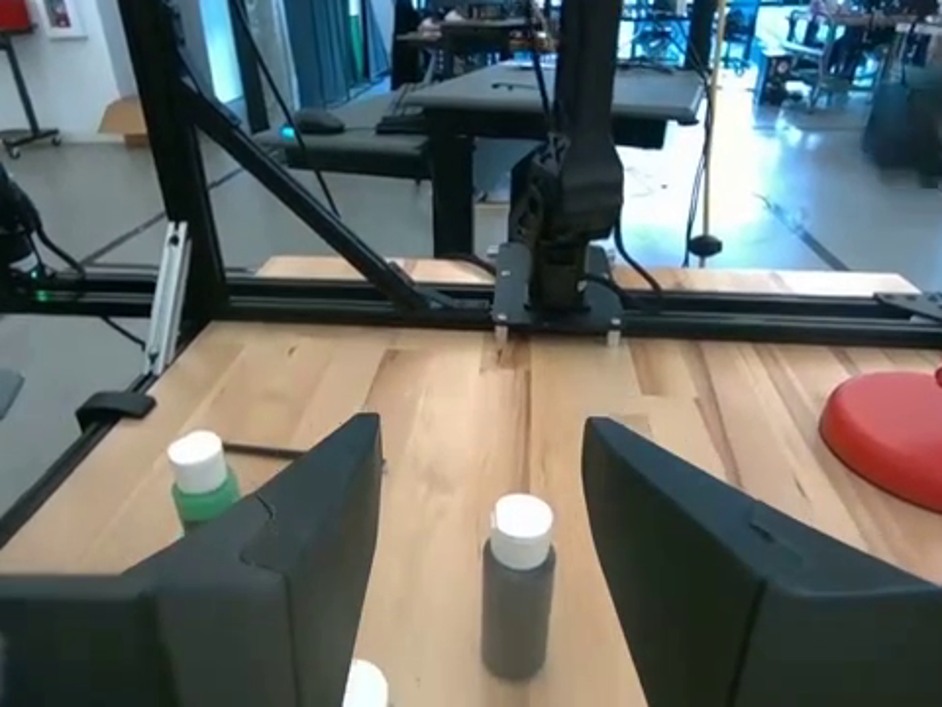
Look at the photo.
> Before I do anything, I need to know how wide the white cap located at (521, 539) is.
About 2.5cm across.
